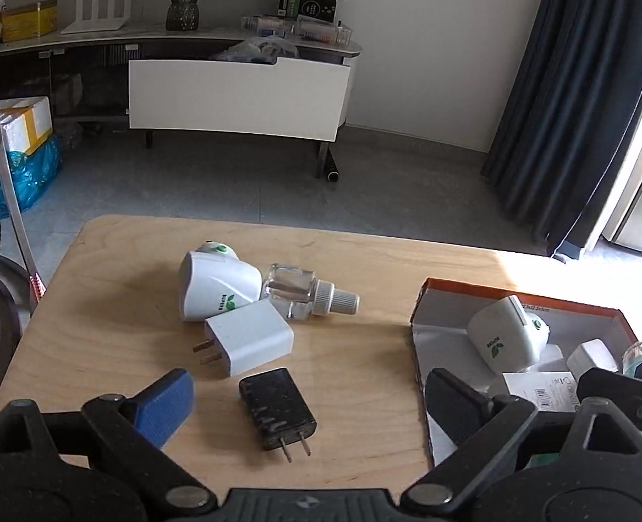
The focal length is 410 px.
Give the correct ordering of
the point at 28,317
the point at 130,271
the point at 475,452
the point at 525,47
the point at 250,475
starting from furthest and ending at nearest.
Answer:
the point at 525,47 > the point at 28,317 > the point at 130,271 > the point at 250,475 > the point at 475,452

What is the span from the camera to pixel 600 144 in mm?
981

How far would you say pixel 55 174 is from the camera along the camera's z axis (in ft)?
3.542

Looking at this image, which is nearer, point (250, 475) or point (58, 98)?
point (250, 475)

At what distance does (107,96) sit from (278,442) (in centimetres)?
142.3

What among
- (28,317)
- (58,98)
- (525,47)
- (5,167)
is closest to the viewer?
(5,167)

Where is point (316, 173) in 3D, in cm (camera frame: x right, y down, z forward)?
(-1.4, -28.7, 132.9)

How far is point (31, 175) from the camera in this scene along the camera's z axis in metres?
0.914

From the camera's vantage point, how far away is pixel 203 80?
973 mm

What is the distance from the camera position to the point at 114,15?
1.114 metres

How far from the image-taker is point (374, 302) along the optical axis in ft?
1.143

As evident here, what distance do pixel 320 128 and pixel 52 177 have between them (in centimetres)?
83.8

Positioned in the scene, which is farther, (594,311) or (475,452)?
(594,311)

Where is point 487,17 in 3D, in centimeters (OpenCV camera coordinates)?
(62.7, -92.0, 126.3)

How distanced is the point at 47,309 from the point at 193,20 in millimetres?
1129

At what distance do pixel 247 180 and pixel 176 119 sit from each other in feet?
1.007

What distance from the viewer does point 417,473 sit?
23.0 centimetres

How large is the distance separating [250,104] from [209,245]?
2.745 ft

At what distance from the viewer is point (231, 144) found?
1428 millimetres

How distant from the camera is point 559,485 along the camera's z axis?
0.182 feet

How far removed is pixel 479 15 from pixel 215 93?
102.6 centimetres

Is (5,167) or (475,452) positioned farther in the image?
(5,167)

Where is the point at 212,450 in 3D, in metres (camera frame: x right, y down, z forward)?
(-0.064, 0.112, 0.221)
